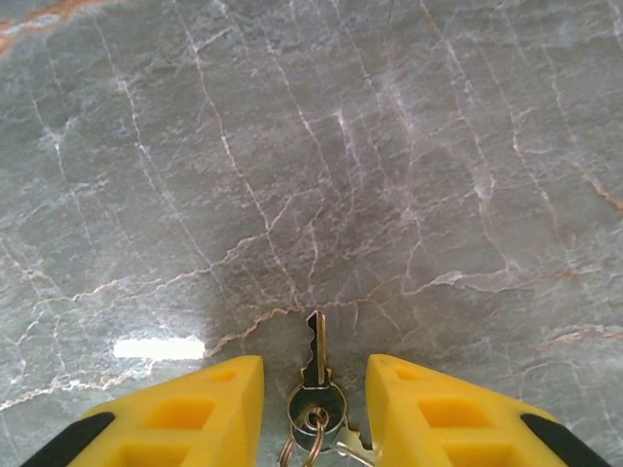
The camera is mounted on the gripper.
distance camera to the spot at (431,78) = 3.3 inches
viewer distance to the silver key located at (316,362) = 3.7 inches
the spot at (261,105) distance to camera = 3.4 inches
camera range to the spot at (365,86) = 3.3 inches
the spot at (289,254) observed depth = 3.6 inches
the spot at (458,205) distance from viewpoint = 3.4 inches
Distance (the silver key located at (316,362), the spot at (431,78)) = 2.8 inches
